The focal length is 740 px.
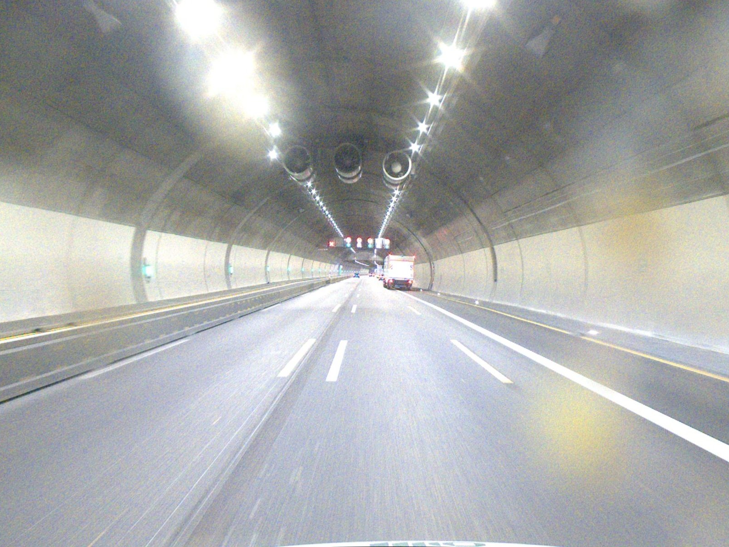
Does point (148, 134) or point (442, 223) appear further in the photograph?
point (442, 223)

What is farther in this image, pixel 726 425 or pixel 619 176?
pixel 619 176

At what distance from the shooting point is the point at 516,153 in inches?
1012

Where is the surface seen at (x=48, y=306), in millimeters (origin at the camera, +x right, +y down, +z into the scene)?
(-9309, 927, 21983)

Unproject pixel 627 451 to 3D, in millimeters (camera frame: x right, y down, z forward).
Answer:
(2312, 1487, 6406)

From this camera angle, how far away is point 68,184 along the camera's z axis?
22.3 meters

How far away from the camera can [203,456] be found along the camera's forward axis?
6.09m

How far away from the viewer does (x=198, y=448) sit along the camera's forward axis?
20.8 ft

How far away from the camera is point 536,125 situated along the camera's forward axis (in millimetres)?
21639

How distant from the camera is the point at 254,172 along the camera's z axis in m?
40.8

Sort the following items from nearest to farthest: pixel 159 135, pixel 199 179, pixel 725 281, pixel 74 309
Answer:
pixel 725 281 < pixel 74 309 < pixel 159 135 < pixel 199 179

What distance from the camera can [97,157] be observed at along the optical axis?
2299 cm

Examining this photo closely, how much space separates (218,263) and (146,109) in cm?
2526

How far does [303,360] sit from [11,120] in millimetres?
9804

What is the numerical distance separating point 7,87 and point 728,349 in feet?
52.5

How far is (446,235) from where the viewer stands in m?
57.8

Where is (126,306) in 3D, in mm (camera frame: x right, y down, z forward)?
(-8933, 1185, 27964)

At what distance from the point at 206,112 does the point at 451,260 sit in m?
37.5

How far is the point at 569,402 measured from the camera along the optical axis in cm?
889

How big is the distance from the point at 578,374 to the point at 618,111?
308 inches

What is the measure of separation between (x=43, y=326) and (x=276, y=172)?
86.1 feet

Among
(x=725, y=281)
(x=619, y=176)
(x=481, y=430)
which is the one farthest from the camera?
(x=619, y=176)

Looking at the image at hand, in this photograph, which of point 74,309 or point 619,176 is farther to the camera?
point 74,309
